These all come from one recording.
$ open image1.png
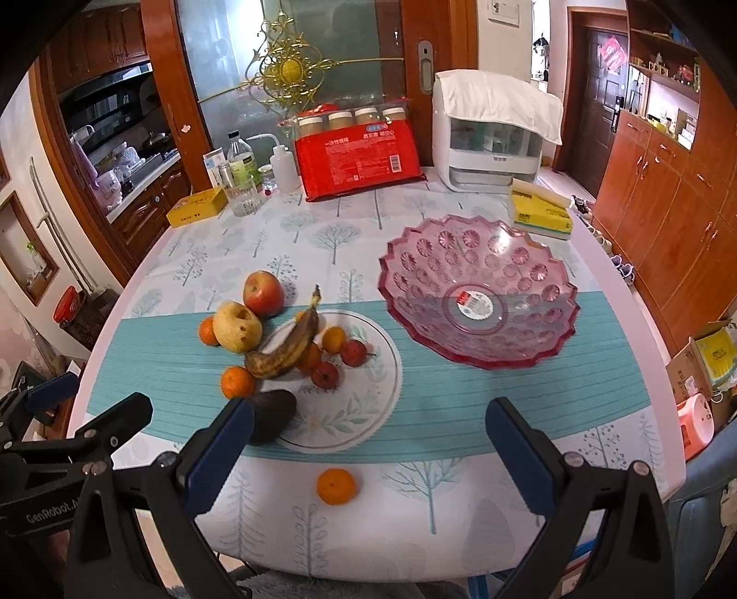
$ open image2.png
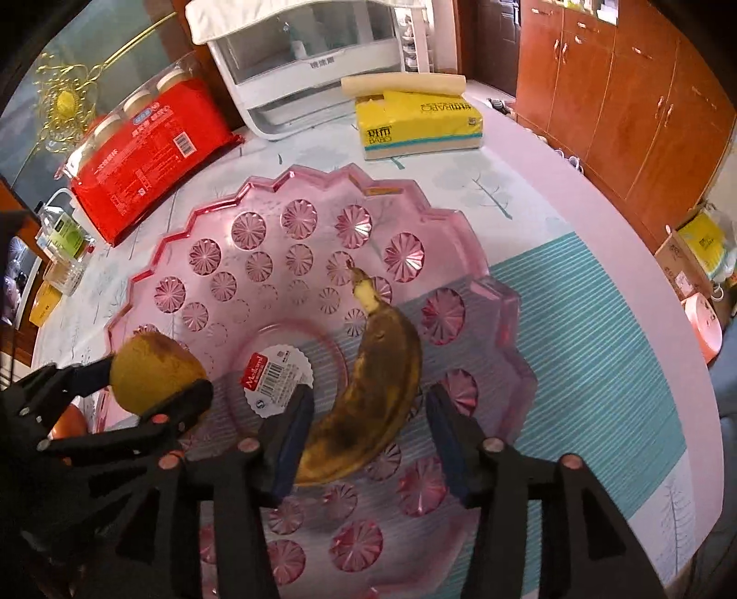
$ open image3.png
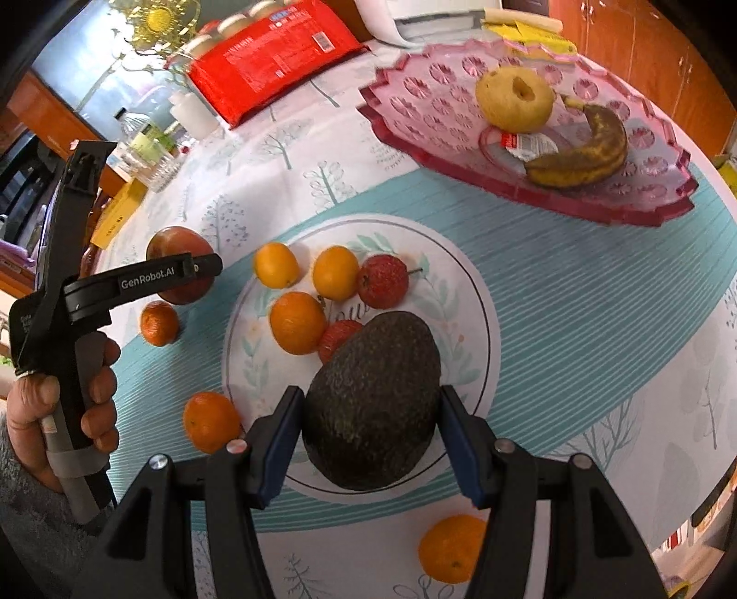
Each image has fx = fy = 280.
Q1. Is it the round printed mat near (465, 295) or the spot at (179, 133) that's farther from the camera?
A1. the spot at (179, 133)

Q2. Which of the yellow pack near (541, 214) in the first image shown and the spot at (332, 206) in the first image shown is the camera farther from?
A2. the spot at (332, 206) in the first image shown

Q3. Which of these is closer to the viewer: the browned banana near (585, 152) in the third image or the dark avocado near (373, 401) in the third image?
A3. the dark avocado

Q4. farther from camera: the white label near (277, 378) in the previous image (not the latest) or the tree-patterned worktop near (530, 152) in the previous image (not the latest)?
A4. the tree-patterned worktop

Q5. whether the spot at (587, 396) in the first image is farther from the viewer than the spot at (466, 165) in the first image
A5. no

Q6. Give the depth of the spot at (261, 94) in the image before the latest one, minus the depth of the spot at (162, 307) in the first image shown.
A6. -19.6 centimeters

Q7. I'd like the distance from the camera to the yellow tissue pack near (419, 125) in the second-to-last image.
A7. 23.6 centimeters

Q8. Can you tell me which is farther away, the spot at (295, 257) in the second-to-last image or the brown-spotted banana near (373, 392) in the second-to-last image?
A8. the spot at (295, 257) in the second-to-last image

